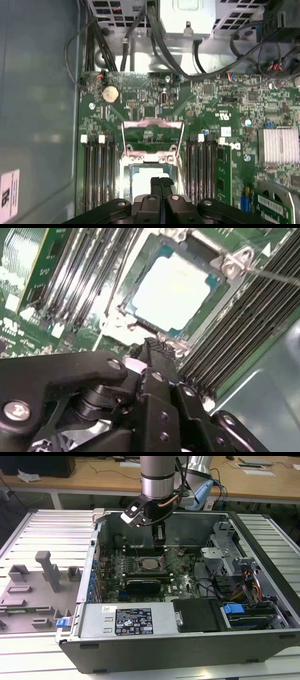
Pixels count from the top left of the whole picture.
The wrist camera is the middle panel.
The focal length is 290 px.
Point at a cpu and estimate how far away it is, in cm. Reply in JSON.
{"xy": [175, 288], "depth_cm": 19.5}
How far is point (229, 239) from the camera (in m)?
0.183
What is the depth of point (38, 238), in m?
0.189
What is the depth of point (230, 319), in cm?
21.0
